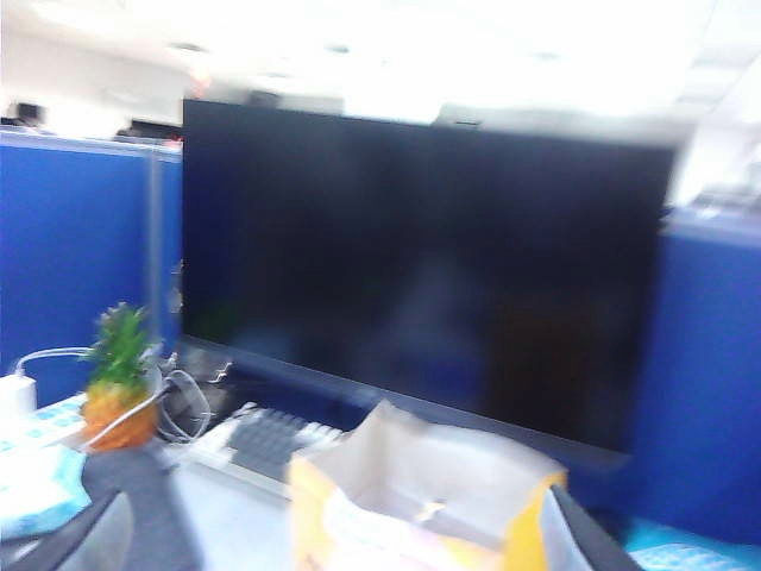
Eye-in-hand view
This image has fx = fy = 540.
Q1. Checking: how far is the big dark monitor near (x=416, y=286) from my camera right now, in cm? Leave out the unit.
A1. 64.6

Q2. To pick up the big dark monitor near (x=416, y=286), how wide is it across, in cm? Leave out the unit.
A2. 33.7

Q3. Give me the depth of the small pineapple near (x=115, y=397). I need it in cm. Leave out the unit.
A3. 77.1

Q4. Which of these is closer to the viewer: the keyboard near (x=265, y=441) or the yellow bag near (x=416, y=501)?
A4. yellow bag

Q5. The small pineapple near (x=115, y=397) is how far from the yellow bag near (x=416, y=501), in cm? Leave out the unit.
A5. 54.3

